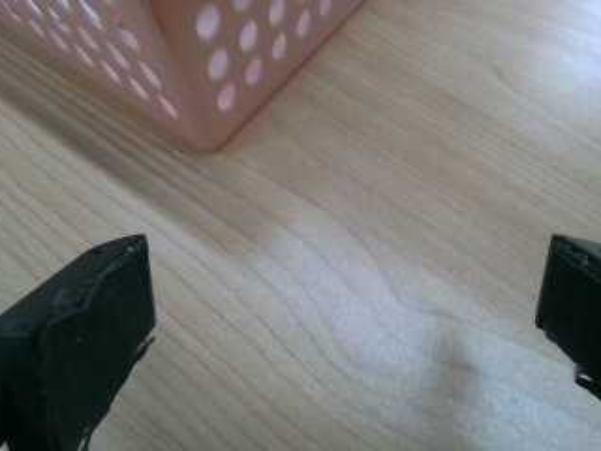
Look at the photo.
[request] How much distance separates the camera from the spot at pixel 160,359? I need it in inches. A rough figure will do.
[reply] 5 inches
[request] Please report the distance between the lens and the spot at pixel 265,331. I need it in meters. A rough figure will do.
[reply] 0.13 meters
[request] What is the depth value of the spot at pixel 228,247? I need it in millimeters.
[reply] 145 millimeters
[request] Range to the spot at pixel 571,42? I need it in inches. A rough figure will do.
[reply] 7 inches
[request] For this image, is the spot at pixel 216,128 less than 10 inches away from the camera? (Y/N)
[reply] Y
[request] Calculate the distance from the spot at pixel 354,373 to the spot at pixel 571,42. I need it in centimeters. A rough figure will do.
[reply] 17 centimeters
